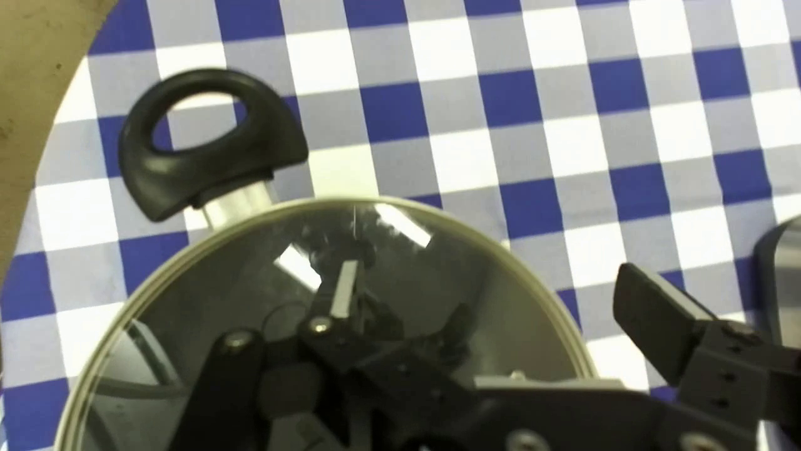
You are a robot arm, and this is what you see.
What's the pot handle's width in metres? Answer: 0.058 m.
how long is the pot handle
In metres, please. Answer: 0.082 m.
